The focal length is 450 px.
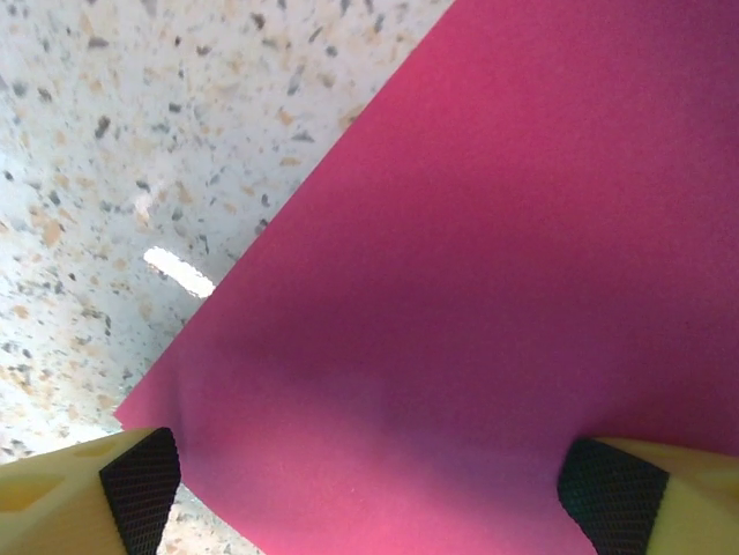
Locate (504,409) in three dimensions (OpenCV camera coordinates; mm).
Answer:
(26, 25, 88)

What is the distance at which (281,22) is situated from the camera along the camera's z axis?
0.076 metres

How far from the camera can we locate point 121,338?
0.310ft

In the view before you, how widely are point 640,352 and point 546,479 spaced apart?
0.031 metres

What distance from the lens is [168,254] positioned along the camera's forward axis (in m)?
0.089

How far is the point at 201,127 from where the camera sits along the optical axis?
0.268 ft

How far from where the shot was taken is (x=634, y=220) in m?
0.076

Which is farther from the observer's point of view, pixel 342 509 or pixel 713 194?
pixel 342 509

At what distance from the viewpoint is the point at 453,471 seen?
0.092m

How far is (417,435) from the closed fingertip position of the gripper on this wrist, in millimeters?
9

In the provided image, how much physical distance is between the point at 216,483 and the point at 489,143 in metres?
0.090

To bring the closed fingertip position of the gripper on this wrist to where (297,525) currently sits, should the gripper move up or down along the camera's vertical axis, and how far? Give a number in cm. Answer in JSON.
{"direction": "down", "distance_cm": 2.0}

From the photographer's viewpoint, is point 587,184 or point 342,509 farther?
point 342,509

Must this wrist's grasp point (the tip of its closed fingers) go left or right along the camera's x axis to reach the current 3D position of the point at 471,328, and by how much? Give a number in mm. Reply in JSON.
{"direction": "right", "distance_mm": 17}

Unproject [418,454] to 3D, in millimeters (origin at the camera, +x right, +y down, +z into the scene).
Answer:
(10, 35, 92)

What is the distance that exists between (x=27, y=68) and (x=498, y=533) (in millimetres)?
130

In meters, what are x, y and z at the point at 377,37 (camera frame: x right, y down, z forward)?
(0.001, -0.041, 0.075)

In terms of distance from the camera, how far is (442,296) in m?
0.084

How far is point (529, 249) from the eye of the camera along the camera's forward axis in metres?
0.080

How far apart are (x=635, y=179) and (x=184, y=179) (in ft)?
0.262

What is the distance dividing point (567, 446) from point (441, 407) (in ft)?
0.084

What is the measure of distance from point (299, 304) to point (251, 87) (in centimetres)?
4.0

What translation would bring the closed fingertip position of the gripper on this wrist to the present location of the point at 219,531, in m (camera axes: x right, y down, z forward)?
(-0.036, 0.023, 0.011)

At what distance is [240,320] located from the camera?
0.090 m
